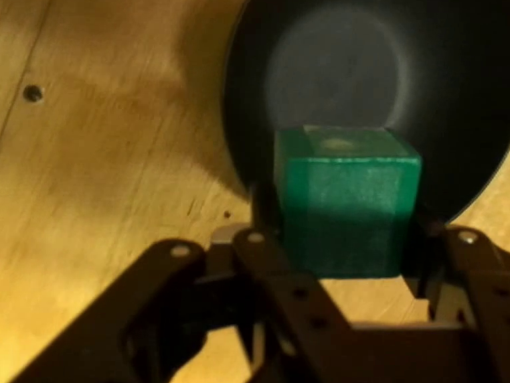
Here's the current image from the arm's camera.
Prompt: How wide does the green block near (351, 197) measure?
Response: 4.0 centimeters

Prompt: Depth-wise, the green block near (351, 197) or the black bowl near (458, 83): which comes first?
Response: The green block

